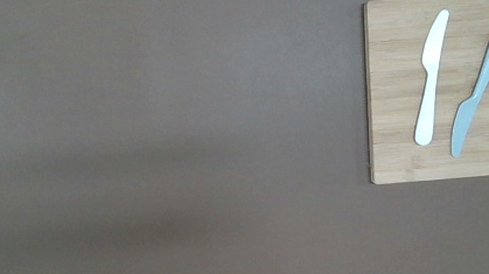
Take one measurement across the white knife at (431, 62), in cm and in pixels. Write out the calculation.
True size ~ 16.7 cm
Edges: (421, 143), (438, 14)
Size in pixels = sqrt((438 - 421)**2 + (143 - 14)**2) = 130 px
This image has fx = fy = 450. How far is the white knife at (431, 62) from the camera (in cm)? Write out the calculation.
Depth = focal length * true size / size in pixels = 450 * 16.7 / 130 = 57.8 cm
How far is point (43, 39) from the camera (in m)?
0.585
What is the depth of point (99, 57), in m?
0.589
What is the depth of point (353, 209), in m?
0.621
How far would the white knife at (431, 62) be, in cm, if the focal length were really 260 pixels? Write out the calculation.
Depth = focal length * true size / size in pixels = 260 * 16.7 / 130 = 33.4 cm
